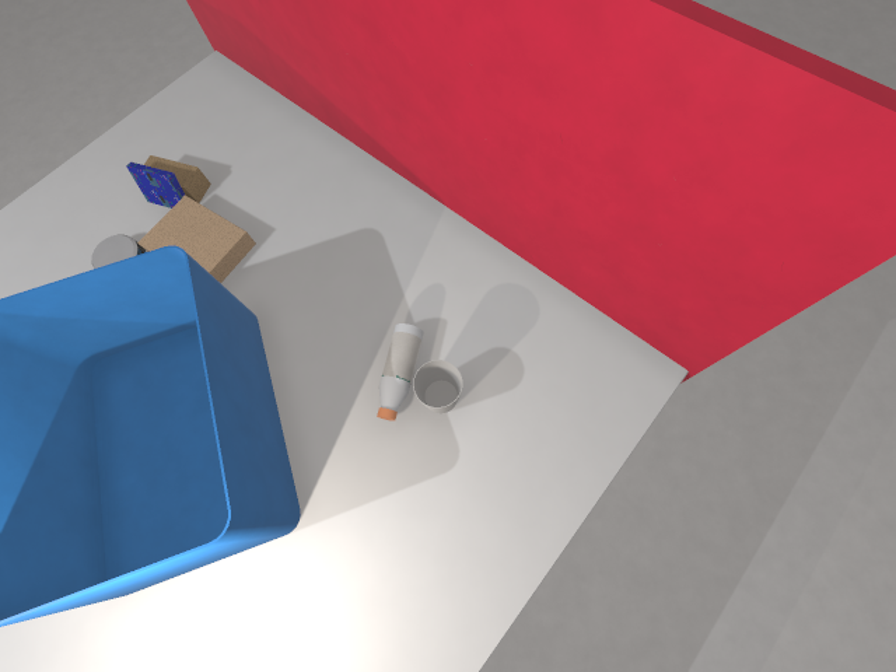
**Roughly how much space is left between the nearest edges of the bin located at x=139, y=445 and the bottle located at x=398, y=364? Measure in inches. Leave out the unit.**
6.1

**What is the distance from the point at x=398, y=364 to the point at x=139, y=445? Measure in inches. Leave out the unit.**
17.5

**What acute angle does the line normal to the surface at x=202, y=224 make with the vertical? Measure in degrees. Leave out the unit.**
0

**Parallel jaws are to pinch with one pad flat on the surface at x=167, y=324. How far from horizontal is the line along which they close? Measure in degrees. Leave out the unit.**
0

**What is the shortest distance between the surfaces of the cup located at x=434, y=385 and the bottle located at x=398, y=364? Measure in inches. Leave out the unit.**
0.8

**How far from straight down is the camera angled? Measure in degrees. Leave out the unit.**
21

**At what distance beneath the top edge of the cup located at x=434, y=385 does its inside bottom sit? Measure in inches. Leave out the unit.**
3.2

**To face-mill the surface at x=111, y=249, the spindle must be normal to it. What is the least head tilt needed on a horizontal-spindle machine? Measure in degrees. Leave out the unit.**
90

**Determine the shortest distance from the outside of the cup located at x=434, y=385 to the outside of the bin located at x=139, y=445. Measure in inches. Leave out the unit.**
8.9

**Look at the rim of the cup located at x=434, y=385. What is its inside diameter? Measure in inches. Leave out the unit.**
2.8

